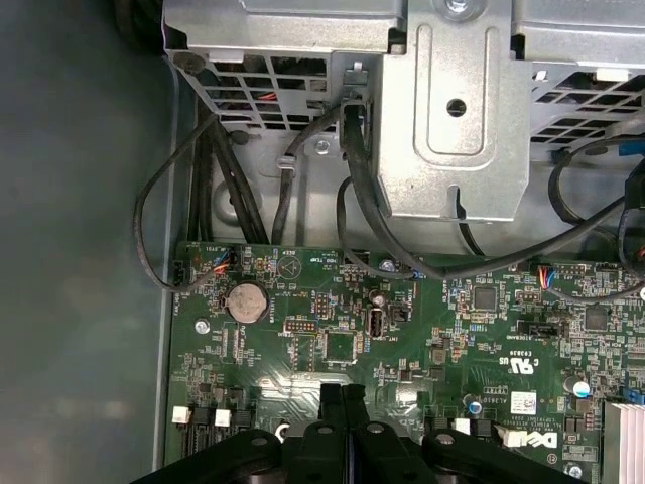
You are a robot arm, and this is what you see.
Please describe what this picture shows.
The picture shows the inside of an electronic device, with a green circuit board, dark cables and silver metal housing above a black gripper.
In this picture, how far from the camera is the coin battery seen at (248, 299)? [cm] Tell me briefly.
20.3cm, roughly.
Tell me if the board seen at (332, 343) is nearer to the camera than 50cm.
Yep.
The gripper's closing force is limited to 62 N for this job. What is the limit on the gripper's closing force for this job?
The closing force is limited to 62 N.
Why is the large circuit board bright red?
It is green, not red.
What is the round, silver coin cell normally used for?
It normally supplies backup power to keep the clock and settings stored.
